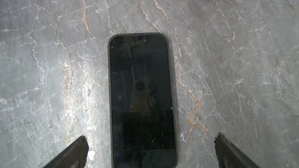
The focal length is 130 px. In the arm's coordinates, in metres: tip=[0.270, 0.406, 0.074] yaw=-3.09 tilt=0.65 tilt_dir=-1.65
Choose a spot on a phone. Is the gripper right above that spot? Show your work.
Phone: at (142, 103)
Where the gripper would land: (144, 126)
Error right in the image ≈ -0.003 m
Error up in the image ≈ 0.025 m
Image right, in the arm's axes = (cos(yaw), sin(yaw)) = (cos(-3.09), sin(-3.09)) = (-0.999, -0.052)
Image up, in the arm's axes = (-sin(yaw), cos(yaw)) = (0.052, -0.999)
Move = error right * image right + error up * image up = -0.003 * (-0.999, -0.052) + 0.025 * (0.052, -0.999) = (0.004, -0.025) m
Target = tip + move = (0.270, 0.406) + (0.004, -0.025) = (0.274, 0.381) m
Distance to move = sqrt(0.004^2 + (-0.025)^2) = 0.025 m
Lined up (within 0.02 m)? 0.025 >= 0.02, so no
